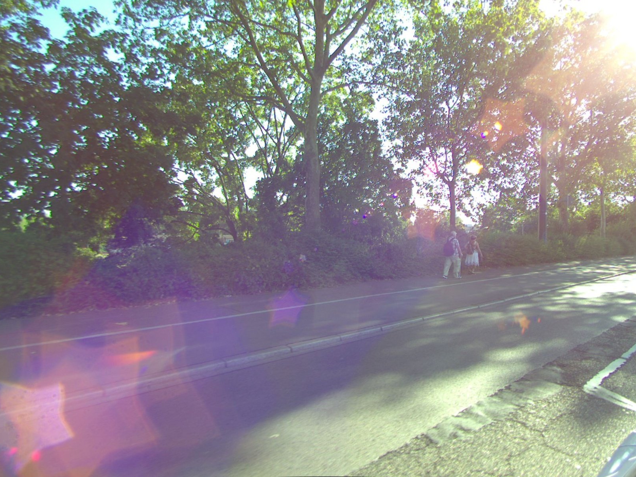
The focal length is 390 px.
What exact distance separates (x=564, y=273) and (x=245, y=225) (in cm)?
1339

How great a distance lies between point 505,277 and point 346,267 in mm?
6056

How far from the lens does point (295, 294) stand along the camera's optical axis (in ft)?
31.1

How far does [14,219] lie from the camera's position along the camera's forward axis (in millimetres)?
9464

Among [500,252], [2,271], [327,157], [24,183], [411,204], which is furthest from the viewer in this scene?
[411,204]

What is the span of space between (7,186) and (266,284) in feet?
20.9

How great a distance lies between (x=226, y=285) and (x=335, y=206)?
17.7 ft

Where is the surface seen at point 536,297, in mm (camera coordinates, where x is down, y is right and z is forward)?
(1453, 5573, 9924)

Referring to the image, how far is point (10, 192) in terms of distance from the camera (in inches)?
399

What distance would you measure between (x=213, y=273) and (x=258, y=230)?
99.0 inches

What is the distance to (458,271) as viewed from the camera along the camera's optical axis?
14.2 m

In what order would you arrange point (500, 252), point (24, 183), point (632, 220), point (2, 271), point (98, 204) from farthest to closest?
point (632, 220), point (500, 252), point (98, 204), point (24, 183), point (2, 271)

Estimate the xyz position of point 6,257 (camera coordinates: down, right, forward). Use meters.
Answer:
(0.32, -5.40, 6.99)

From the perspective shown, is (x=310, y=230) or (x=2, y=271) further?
(x=310, y=230)

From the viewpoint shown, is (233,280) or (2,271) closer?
(2,271)

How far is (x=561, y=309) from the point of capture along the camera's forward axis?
8.15m

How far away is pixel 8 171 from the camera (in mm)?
9679

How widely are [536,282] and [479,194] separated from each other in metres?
8.12

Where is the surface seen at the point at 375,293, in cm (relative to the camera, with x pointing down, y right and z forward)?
(130, 141, 966)

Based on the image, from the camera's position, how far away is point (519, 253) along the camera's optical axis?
19.8 m

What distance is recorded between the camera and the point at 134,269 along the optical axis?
8.92 metres

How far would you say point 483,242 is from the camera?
17238 millimetres

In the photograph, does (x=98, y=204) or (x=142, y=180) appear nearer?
(x=142, y=180)
